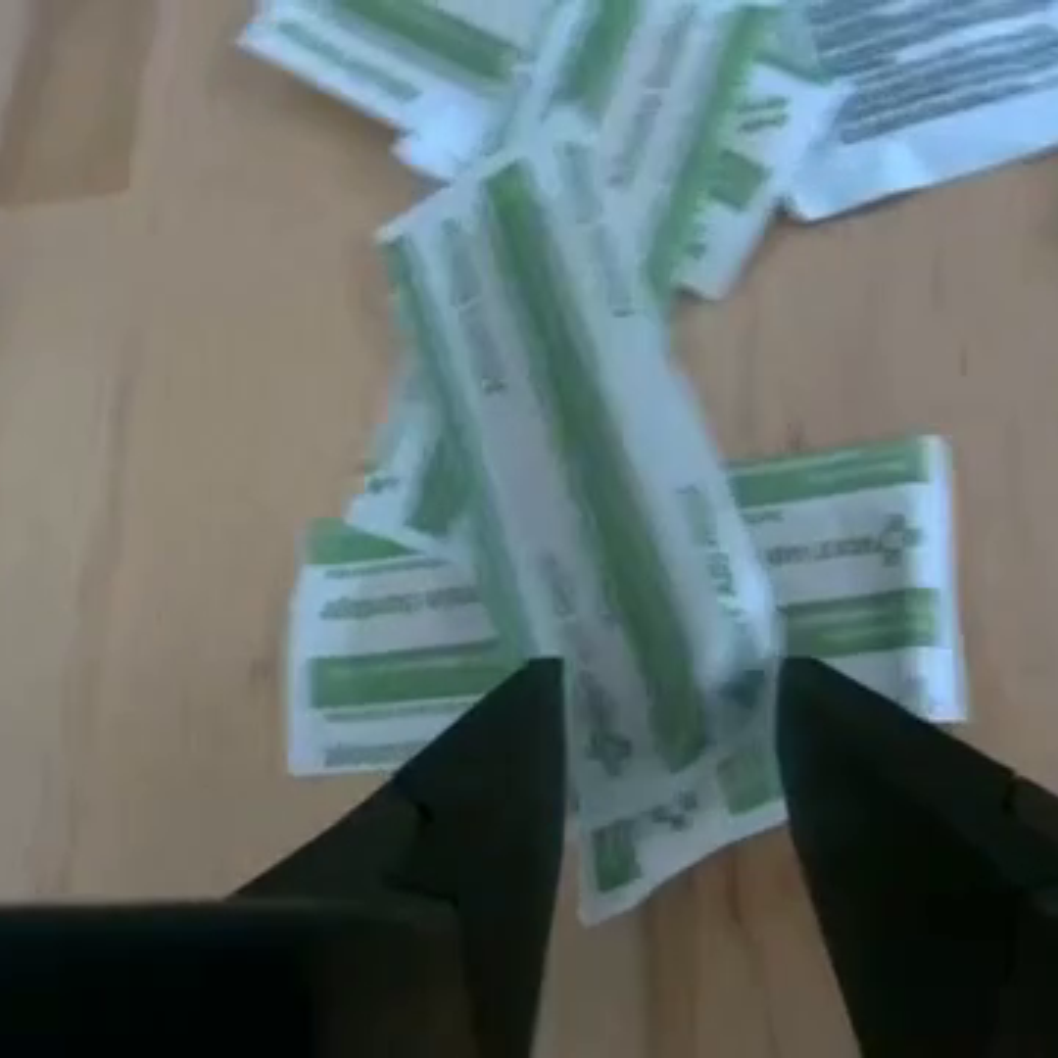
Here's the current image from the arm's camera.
1. Check whether the width of the green-and-white strip packet at column 624, row 589 is under 20 mm. Yes or no?
no
2. How far is the green-and-white strip packet at column 624, row 589 from me, looking through this camera? A rough figure will do.
approx. 121 mm
3. From the camera, how far is the green strip at column 559, row 348? A rough figure will do.
approx. 131 mm
